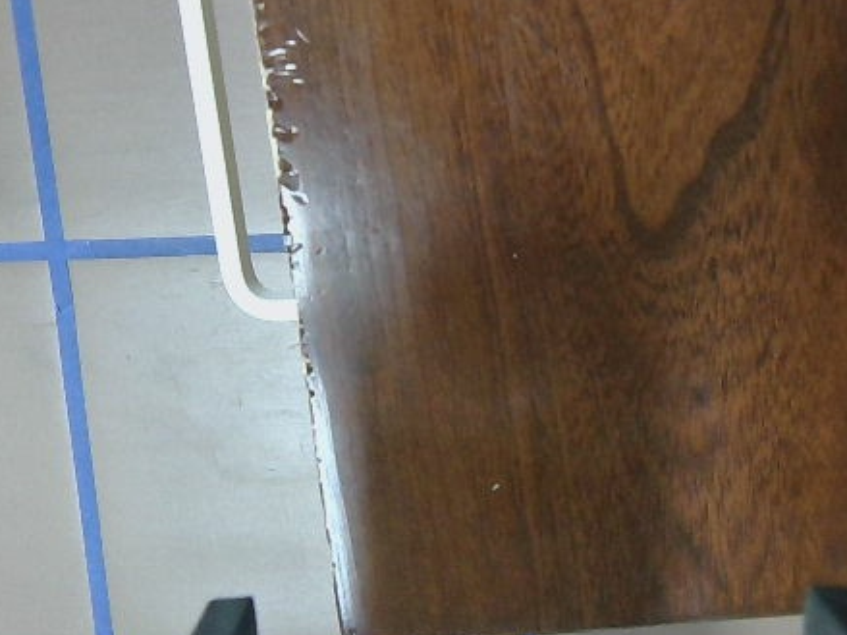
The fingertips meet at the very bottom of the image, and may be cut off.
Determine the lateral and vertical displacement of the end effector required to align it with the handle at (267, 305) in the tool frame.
Left 3.1 inches, then up 1.4 inches.
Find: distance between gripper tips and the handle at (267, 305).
6.9 inches.
